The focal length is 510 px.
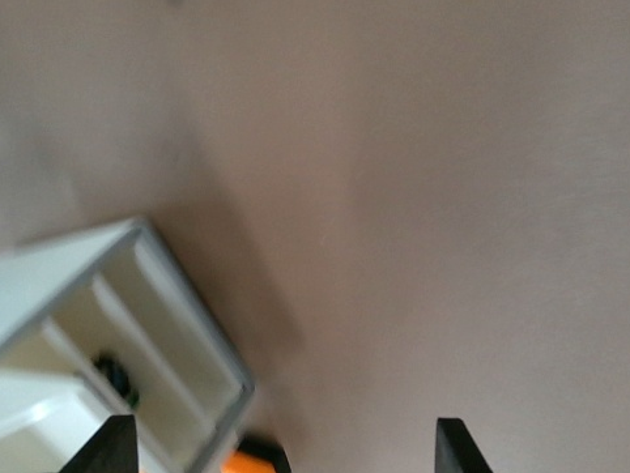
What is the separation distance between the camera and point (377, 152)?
1.317 feet

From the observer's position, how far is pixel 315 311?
540 mm

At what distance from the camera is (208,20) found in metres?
0.40

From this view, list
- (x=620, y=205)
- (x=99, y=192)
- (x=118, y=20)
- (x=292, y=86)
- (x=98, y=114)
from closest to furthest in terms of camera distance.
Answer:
(x=620, y=205), (x=292, y=86), (x=118, y=20), (x=98, y=114), (x=99, y=192)

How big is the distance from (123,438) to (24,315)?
1.252ft

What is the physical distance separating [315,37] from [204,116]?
13.8cm

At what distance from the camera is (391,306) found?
0.49 m

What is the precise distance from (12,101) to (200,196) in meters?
0.25

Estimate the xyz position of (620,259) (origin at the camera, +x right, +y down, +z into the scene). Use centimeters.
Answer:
(21.9, 1.6, 36.0)

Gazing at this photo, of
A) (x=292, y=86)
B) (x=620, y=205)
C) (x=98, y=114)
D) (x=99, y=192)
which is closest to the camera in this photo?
(x=620, y=205)

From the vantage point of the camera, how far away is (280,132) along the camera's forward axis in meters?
0.43

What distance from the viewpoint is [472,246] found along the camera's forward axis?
40.9cm

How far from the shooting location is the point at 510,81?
32.8cm

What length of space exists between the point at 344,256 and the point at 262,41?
0.659 feet

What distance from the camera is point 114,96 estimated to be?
494 millimetres

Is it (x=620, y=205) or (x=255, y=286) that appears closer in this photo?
(x=620, y=205)

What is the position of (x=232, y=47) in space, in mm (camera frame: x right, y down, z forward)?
(-66, -150, 406)

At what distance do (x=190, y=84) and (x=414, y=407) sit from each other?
1.329 ft

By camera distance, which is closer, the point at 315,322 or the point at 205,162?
the point at 205,162

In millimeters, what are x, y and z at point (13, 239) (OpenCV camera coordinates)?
(-446, 5, 748)

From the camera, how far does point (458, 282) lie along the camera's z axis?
0.44 m

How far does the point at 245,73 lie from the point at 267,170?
87 millimetres

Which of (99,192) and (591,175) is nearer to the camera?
(591,175)
